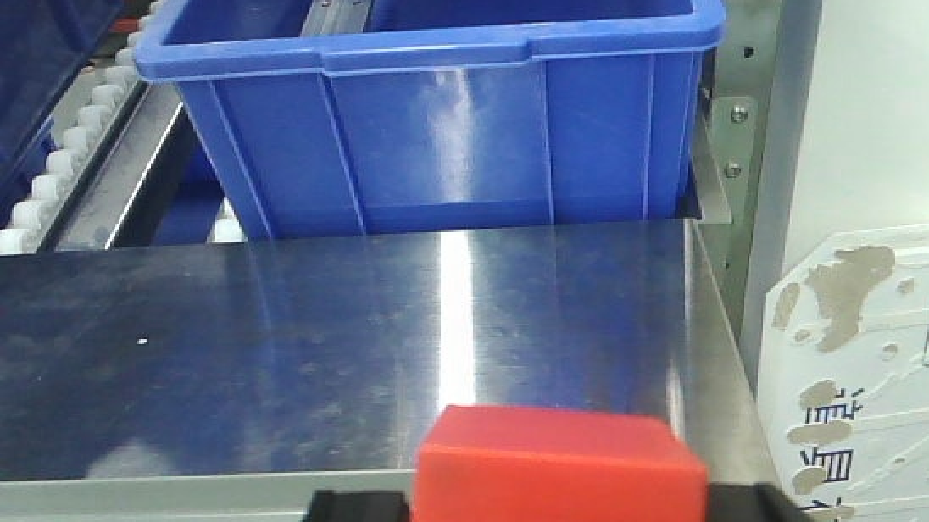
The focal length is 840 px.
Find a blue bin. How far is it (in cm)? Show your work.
Position in the image: (514, 87)
Edge pixels: (180, 88), (694, 88)
Size in pixels = 694 - 180 = 514 px
Real size: about 31.6 cm
Distance from the camera = focal length * real size / size in pixels = 840 * 31.6 / 514 = 51.6 cm
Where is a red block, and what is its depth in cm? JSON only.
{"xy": [560, 519], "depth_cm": 9.3}
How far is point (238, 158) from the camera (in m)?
0.553
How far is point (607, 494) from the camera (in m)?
0.094
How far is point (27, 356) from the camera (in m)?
0.507
